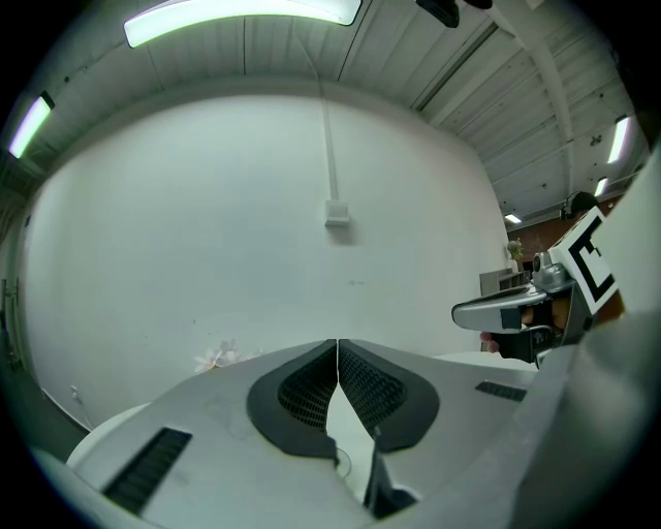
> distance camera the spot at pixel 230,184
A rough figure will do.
47 cm
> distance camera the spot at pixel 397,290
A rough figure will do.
59 cm
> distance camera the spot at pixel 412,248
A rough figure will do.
64 cm
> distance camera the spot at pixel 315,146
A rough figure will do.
59 cm
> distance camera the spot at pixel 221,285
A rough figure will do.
43 cm
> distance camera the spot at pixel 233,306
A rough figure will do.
43 cm
